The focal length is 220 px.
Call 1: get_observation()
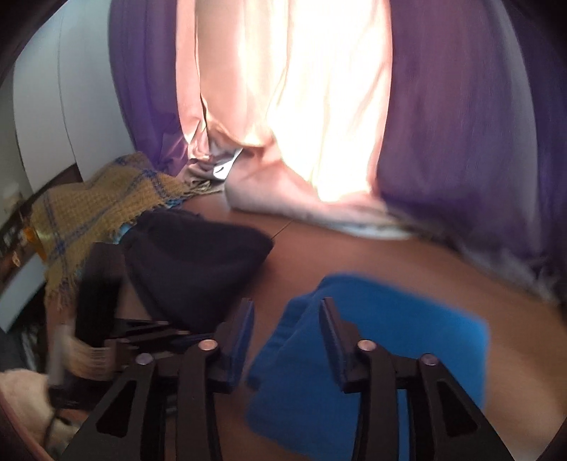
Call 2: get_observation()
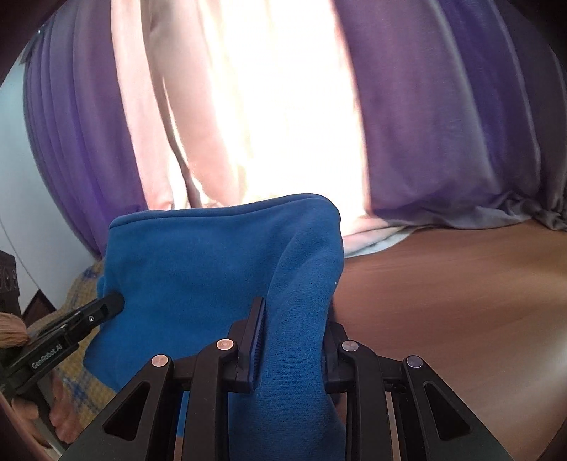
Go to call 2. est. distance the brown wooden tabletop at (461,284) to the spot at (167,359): 384 mm
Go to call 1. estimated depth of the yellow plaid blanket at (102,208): 450 mm
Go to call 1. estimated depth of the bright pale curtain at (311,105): 321 mm
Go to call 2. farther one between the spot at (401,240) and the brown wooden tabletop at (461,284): The spot at (401,240)
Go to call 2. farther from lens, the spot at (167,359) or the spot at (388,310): The spot at (388,310)
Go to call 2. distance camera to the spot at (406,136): 296 mm
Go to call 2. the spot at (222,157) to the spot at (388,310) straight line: 342 mm
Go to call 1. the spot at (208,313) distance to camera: 210 mm
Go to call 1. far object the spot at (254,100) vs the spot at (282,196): The spot at (282,196)
